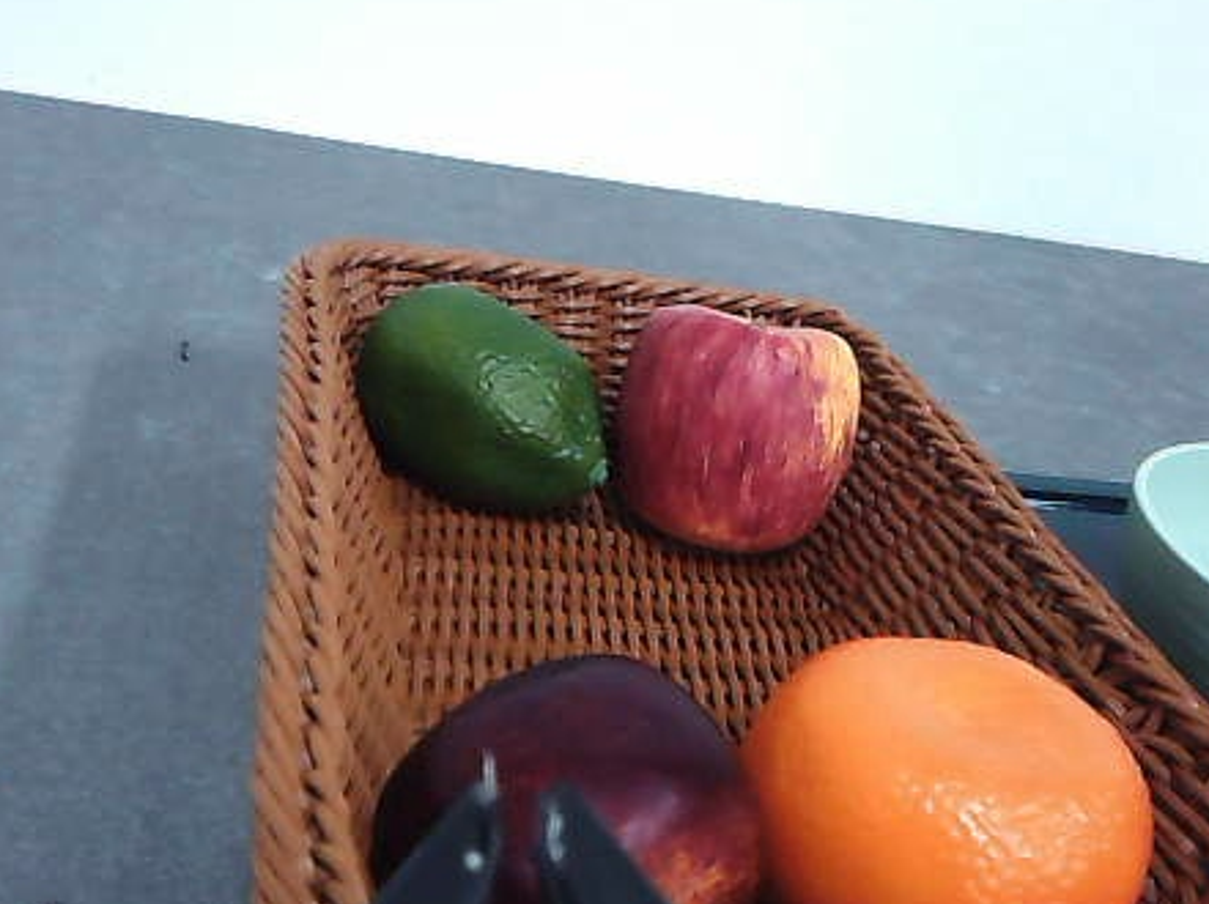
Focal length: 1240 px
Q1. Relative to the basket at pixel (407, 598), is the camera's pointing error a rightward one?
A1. Yes

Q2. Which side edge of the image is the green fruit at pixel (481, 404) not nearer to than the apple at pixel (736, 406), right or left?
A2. Right

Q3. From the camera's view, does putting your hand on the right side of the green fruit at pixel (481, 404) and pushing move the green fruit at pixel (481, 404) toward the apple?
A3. No

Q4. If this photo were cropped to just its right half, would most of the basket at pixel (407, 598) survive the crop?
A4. No

